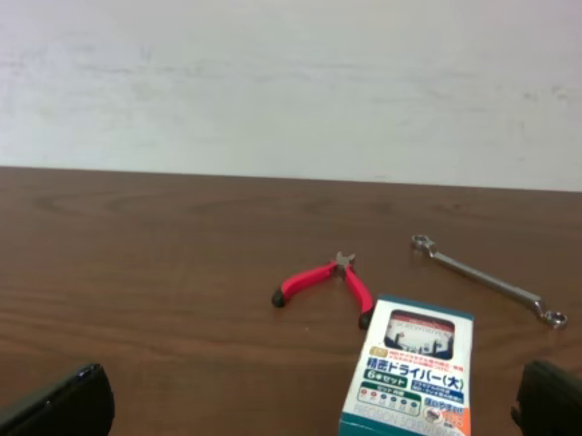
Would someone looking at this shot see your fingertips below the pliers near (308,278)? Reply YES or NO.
YES
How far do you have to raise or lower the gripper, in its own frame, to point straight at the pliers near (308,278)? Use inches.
down: 5.1 in
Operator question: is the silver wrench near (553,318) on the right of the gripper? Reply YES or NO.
YES
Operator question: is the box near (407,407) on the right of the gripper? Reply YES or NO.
YES
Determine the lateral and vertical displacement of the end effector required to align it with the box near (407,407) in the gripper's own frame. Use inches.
right: 2.4 in and down: 5.3 in
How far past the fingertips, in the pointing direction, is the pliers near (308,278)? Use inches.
11.1 in
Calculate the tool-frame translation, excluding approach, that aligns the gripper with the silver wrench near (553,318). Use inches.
right: 8.4 in and down: 5.8 in
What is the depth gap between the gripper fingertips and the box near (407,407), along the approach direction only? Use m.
0.129 m
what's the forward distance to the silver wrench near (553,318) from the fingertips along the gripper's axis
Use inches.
9.5 in
